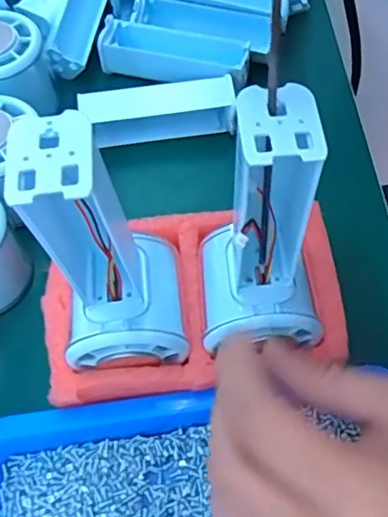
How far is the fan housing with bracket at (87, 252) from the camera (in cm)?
22.5
